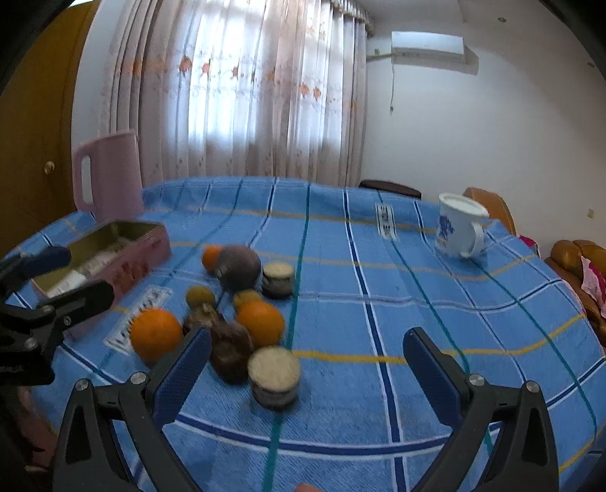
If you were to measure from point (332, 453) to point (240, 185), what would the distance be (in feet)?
1.65

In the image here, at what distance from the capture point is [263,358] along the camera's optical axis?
0.439 ft

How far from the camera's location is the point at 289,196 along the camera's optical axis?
1.552 feet

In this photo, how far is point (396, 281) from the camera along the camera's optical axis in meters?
0.27

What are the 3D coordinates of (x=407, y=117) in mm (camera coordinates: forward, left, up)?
(2029, -1088, 1383)

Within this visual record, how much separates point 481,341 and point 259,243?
0.32m

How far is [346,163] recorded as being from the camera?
225.5 cm

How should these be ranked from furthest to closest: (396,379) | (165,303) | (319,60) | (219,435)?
(319,60) → (165,303) → (396,379) → (219,435)

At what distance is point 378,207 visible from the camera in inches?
17.53

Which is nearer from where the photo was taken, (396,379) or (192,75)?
(396,379)

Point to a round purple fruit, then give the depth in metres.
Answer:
[241,266], 0.222 metres

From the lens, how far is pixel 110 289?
0.323 ft

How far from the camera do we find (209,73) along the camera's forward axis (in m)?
0.96

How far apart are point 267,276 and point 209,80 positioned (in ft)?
4.34

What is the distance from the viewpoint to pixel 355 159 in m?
2.34

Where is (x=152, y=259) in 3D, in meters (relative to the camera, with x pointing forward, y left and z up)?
(0.260, 0.197, -0.014)

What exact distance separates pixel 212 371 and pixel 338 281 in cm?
17.2

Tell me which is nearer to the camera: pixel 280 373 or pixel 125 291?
pixel 280 373
